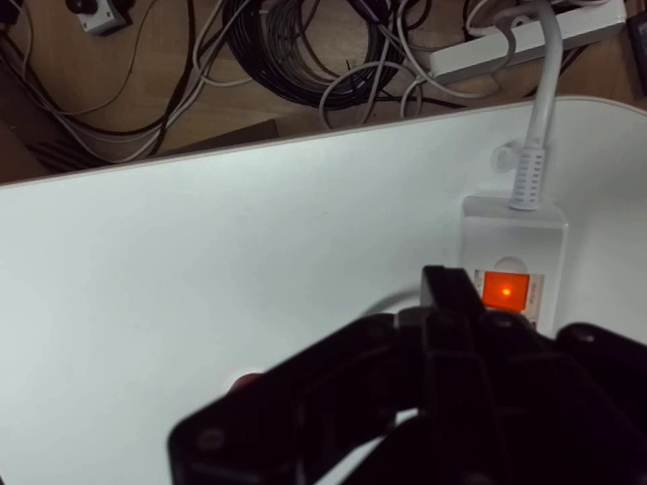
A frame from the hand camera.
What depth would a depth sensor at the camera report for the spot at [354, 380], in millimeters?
108 mm
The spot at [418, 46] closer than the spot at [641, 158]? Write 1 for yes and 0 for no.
0
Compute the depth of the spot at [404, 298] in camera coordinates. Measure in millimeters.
295 mm
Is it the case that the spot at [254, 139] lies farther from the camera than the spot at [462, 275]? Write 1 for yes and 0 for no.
1
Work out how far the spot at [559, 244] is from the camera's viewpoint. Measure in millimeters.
224 mm
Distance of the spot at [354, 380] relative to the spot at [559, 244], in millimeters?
157 mm
